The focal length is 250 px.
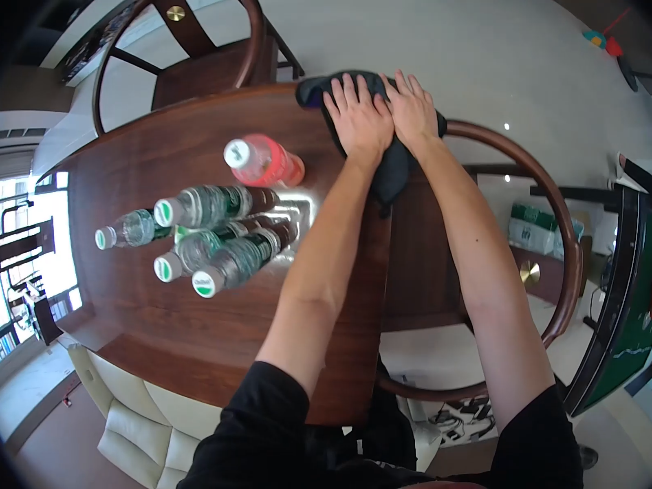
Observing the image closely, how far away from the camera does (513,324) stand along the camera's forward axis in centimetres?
17.8

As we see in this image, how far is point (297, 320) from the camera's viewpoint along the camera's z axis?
249 millimetres

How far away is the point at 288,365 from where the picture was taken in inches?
8.73

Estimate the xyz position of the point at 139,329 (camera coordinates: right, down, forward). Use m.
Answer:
(-0.633, 0.270, 0.632)

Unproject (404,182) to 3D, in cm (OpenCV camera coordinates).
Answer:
(14.1, -11.3, 43.1)

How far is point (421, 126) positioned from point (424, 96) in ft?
0.262

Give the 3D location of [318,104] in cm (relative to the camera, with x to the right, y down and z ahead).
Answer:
(-1.8, -25.5, 40.6)

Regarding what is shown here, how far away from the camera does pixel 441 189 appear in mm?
295

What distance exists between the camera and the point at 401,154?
0.410 metres

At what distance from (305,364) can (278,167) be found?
0.223 m

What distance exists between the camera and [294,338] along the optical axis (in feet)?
0.781

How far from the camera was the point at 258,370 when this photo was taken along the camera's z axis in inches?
8.67

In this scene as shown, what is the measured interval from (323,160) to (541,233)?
98.7 centimetres

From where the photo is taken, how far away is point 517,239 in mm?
984

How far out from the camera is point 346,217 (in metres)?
0.317
